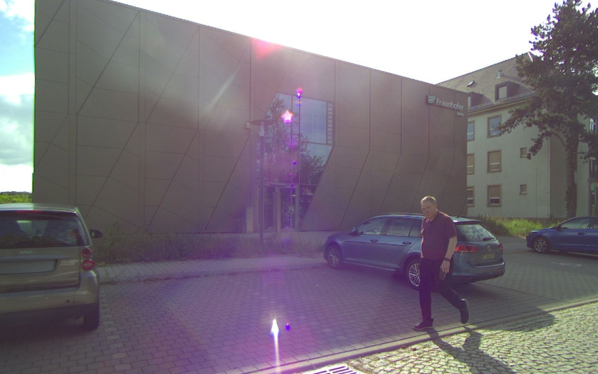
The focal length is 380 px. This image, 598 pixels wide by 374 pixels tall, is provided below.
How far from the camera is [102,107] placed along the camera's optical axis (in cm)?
1647

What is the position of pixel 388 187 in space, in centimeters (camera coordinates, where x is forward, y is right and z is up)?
(2501, 581, -3)

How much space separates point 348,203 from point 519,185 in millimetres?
23434

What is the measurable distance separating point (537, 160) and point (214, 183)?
104 feet

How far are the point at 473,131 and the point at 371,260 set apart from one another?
38280 mm

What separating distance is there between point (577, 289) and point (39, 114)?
60.5 ft

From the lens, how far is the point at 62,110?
1561 cm

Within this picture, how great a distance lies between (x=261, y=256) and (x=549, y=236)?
11.0 metres

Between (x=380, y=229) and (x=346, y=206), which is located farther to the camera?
(x=346, y=206)

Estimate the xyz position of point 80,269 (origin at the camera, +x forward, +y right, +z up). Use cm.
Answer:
(460, -271, -98)

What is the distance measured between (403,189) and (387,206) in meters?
1.75

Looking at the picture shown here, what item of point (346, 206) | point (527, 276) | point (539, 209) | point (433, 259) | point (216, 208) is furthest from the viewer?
point (539, 209)

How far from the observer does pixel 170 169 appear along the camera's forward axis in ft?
58.4

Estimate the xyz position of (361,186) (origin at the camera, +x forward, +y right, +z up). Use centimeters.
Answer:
(2392, 389, 3)

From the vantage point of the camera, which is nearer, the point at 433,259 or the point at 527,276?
the point at 433,259

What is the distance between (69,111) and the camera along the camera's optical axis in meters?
15.7

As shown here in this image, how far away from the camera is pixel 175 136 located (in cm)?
1802

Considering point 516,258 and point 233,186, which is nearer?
point 516,258

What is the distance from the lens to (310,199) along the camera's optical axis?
22.0m

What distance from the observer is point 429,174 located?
2728 cm

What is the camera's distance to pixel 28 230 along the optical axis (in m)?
4.41

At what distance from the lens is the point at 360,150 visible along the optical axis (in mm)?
24060

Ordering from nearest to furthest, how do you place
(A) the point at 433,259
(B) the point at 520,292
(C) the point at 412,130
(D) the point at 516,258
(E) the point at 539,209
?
(A) the point at 433,259, (B) the point at 520,292, (D) the point at 516,258, (C) the point at 412,130, (E) the point at 539,209
